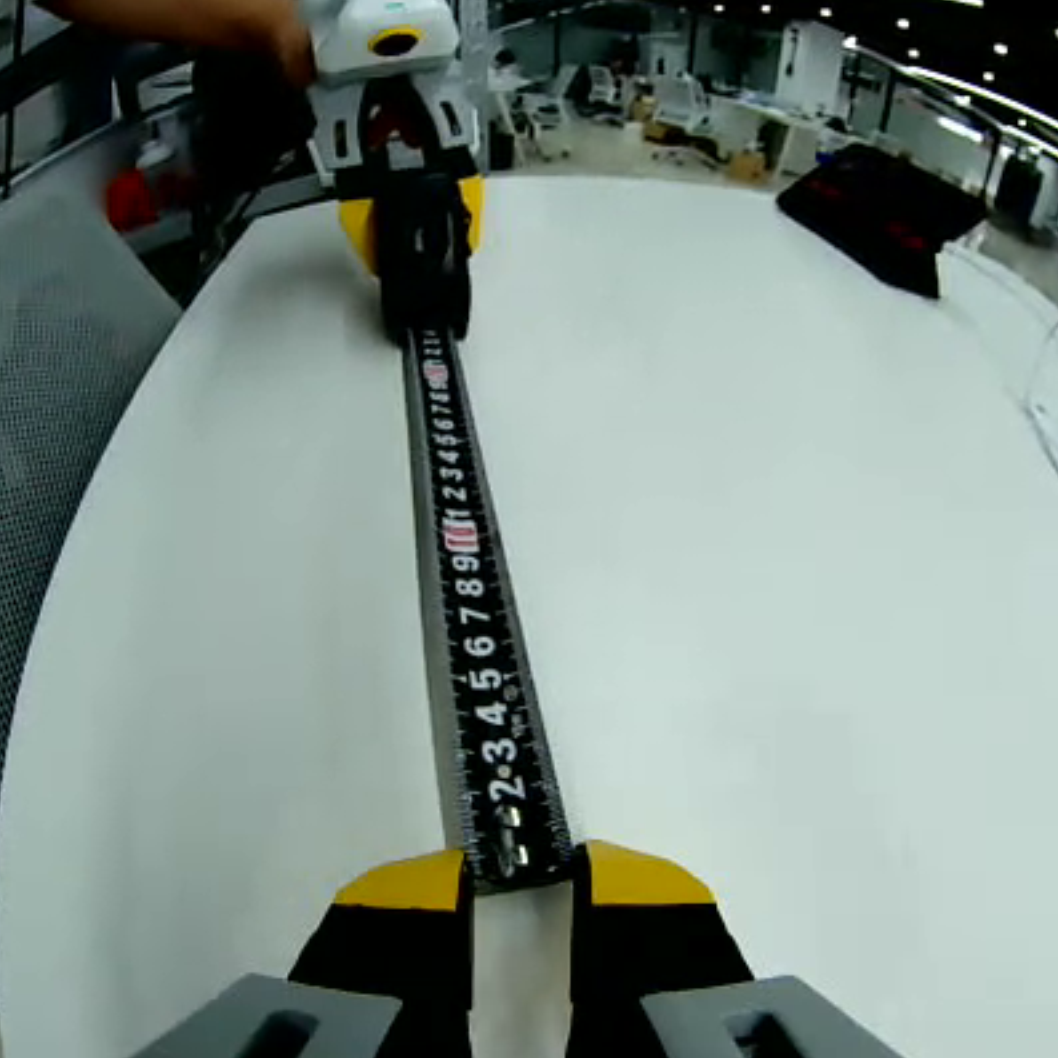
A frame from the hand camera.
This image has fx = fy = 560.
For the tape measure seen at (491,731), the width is 3 centimetres.
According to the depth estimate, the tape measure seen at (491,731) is 14 centimetres from the camera.
